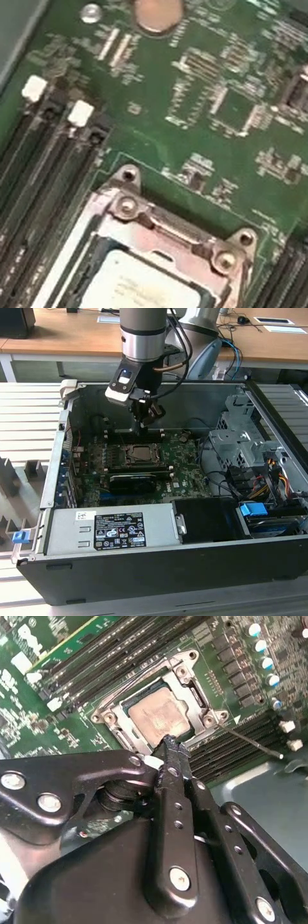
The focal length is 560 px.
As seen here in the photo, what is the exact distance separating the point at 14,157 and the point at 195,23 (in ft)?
0.31

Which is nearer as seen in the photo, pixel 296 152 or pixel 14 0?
pixel 14 0

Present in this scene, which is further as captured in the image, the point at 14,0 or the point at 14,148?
the point at 14,148

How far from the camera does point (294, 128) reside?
239 millimetres

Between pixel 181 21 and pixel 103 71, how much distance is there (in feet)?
0.13

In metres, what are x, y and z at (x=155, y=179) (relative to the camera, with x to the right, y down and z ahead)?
(0.000, 0.010, 0.233)

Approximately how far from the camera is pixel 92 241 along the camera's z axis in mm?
226

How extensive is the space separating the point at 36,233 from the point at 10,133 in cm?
4.3

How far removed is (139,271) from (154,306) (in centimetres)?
1.5

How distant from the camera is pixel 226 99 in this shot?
0.774 ft

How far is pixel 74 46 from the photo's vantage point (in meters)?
0.23

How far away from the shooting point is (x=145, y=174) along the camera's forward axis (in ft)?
0.76

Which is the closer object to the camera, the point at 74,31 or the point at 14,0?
the point at 14,0

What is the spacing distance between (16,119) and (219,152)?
8.6 cm

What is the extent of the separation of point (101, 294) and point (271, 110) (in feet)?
0.34

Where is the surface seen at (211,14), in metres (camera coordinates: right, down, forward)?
(0.024, -0.059, 0.236)

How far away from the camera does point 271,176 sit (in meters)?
0.24

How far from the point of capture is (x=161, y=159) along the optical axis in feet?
0.76

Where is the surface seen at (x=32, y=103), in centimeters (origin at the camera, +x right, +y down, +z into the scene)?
(-4.8, -2.0, 21.7)

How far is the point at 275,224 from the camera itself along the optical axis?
237 millimetres

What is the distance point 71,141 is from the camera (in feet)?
0.73
